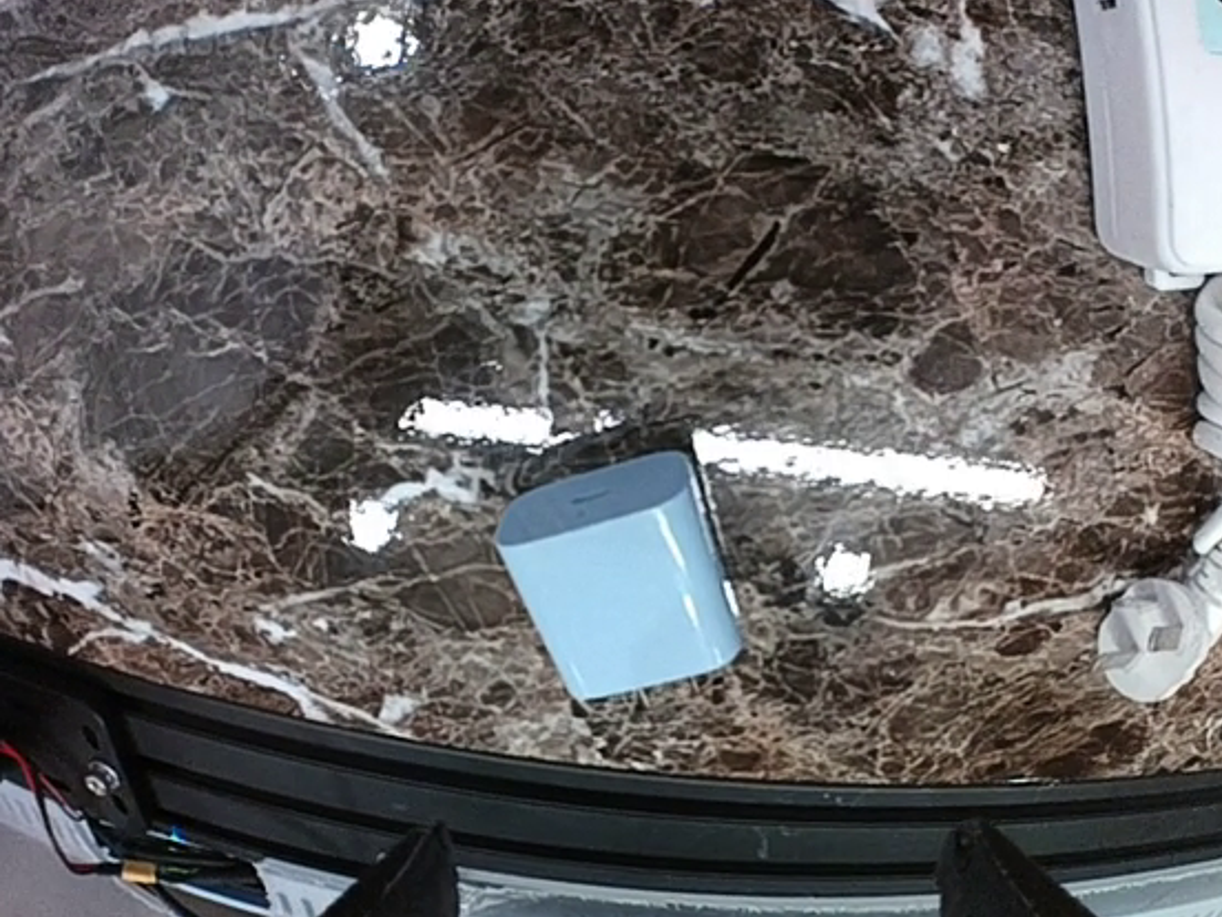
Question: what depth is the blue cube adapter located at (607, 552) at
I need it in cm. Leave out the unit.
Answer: 14.7

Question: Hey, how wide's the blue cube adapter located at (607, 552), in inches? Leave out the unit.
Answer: 1.6

